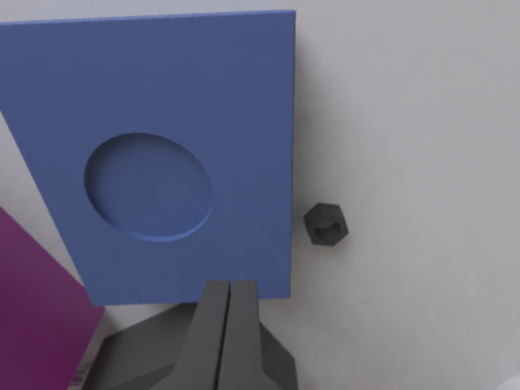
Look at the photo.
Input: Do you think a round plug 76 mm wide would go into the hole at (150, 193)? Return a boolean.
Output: false
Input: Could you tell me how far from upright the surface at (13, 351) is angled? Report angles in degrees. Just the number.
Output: 0
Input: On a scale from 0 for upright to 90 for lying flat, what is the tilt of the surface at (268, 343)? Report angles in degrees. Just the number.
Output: 0
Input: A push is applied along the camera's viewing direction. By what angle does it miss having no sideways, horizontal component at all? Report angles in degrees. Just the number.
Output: 31
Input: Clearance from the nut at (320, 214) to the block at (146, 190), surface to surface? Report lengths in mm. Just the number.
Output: 9
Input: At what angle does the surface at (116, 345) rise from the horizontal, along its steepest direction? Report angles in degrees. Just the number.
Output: 90
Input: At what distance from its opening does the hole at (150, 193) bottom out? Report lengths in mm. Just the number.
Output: 3
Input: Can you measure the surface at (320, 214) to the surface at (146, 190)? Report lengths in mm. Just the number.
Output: 78
